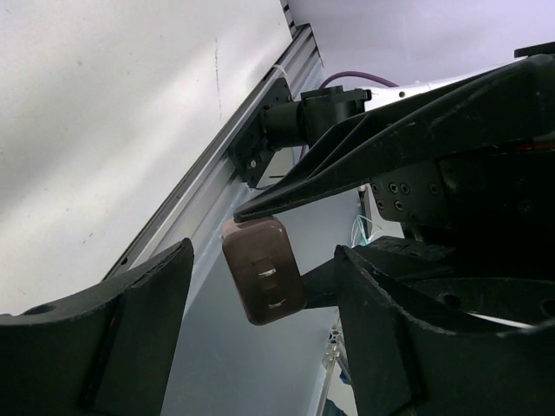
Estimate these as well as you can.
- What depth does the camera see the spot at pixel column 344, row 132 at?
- Somewhere near 17.7 cm.
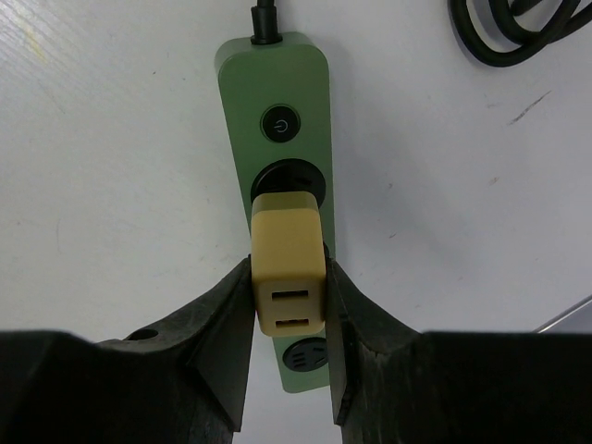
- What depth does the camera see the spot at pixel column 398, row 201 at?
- Somewhere near 23.0 cm.
